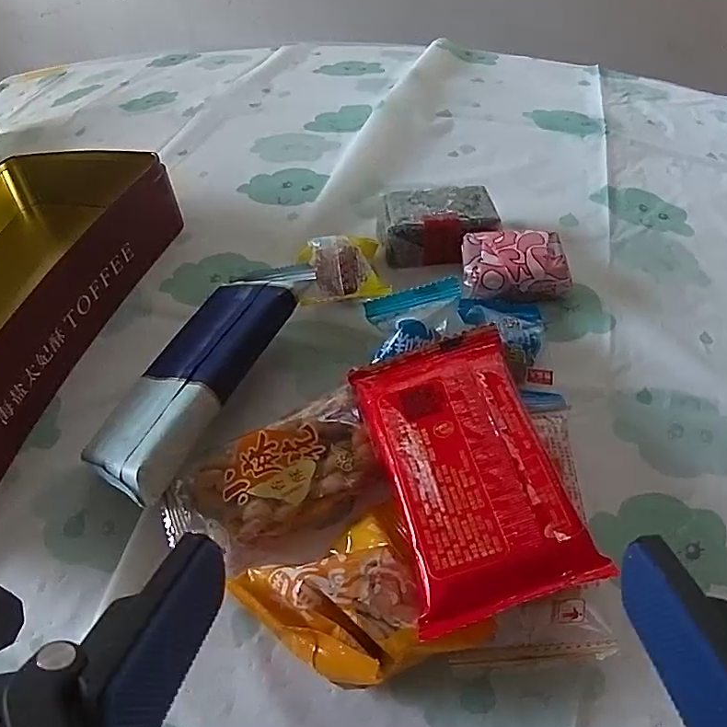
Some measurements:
The distance from the camera to the red packet at (499, 535) is 166mm.
Lengthwise, the pink patterned block at (513, 265) comes in at around 50mm.
In camera coordinates, the pink patterned block at (513, 265) has a depth of 256mm.
The straight-line distance between the pink patterned block at (513, 265) and the red packet at (499, 535) is 136mm.
